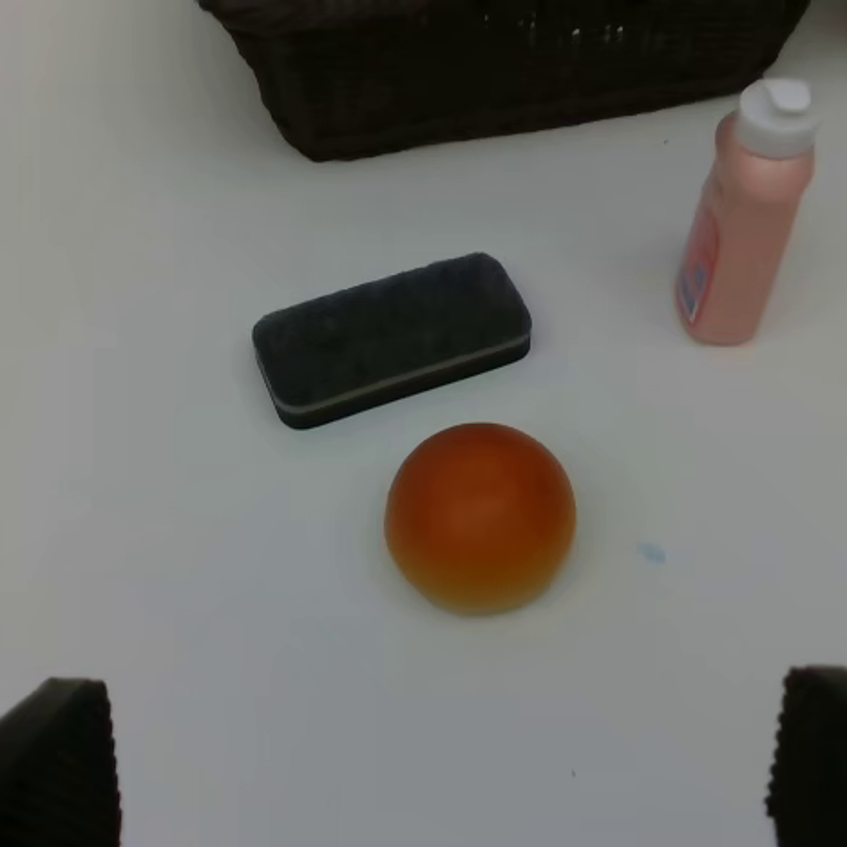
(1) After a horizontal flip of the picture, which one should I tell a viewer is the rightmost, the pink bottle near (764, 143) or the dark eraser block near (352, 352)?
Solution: The dark eraser block
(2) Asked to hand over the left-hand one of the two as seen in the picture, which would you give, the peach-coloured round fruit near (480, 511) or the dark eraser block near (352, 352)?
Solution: The dark eraser block
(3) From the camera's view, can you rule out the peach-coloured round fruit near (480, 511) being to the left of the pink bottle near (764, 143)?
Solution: No
